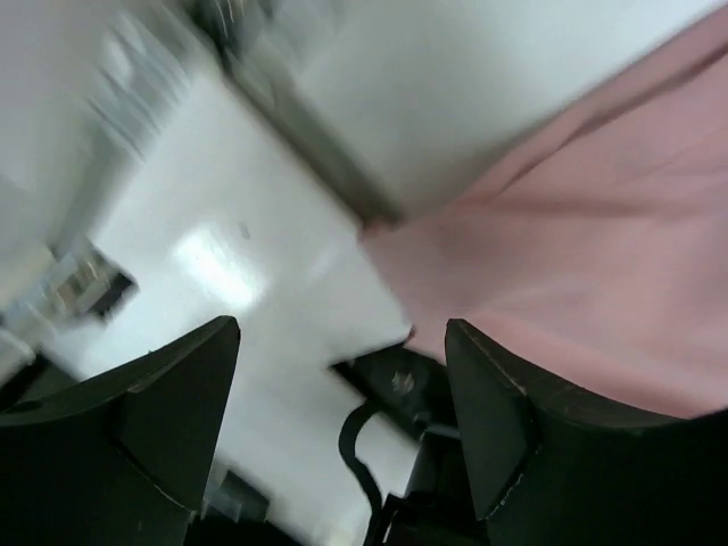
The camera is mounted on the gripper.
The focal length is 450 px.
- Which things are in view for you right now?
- I can see a pink cloth, a shiny white surface, my two dark gripper fingers, a black cable and some blurry objects on the left.
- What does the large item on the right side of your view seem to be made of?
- Soft fabric
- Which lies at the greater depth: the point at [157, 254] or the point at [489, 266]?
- Comparing the point at [489, 266] and the point at [157, 254], the more distant object is the point at [157, 254].
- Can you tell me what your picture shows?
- It is a blurry view past my dark gripper fingers of a pink cloth lying on a glossy white surface, with some indistinct clutter at the left.
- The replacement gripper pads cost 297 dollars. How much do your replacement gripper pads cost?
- 297 dollars
